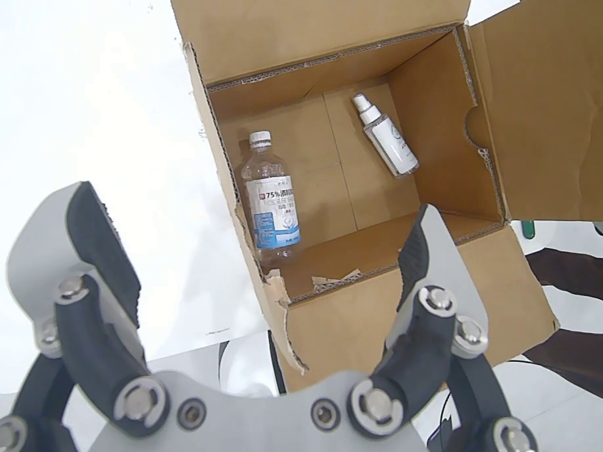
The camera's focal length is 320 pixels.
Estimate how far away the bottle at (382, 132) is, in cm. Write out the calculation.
Real size ≈ 13.9 cm
Edges: (357, 94), (409, 172)
Apparent size = √((409 - 357)² + (172 - 94)²) = 94 px
Distance from the camera = focal length · real size / apparent size = 320 · 13.9 / 94 = 47.3 cm
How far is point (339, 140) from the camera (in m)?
0.484
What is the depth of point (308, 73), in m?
0.349
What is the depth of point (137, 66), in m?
0.445
